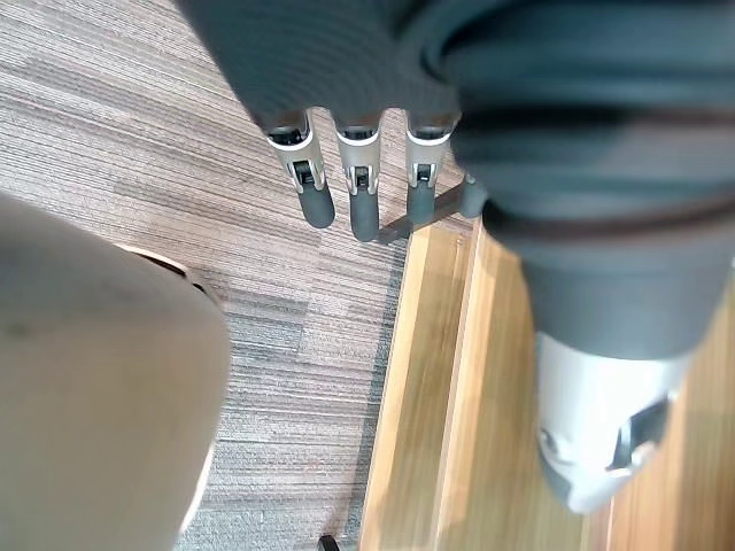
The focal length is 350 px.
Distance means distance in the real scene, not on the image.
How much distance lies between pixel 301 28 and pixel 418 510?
596 mm

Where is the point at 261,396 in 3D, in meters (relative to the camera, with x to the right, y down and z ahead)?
(-0.181, 0.172, 0.537)

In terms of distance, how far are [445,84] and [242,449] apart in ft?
1.907

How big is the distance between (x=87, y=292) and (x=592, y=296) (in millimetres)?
160

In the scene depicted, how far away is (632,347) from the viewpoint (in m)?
0.062

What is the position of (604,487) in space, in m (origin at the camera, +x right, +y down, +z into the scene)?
(0.052, 0.046, 0.079)

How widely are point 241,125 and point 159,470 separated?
0.538m

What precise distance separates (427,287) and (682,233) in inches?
19.60

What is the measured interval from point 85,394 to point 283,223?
0.479m

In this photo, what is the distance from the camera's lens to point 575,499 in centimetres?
8.4

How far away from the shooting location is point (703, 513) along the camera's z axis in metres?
0.233

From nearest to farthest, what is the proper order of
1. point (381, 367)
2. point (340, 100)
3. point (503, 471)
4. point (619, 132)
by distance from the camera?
point (619, 132) < point (340, 100) < point (503, 471) < point (381, 367)

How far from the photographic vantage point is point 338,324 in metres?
0.594

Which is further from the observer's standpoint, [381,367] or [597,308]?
[381,367]

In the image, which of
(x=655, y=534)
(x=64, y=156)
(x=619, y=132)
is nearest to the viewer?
(x=619, y=132)

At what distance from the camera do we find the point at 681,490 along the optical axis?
0.735ft

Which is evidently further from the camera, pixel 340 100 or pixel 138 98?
pixel 138 98

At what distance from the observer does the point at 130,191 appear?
1.581ft

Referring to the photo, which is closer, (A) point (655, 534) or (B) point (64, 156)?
(A) point (655, 534)

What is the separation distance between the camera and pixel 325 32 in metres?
0.061

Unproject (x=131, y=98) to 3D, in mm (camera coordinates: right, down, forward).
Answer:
(-347, -265, 488)

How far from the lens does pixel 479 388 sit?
36.1 cm

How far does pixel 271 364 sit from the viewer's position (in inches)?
21.50
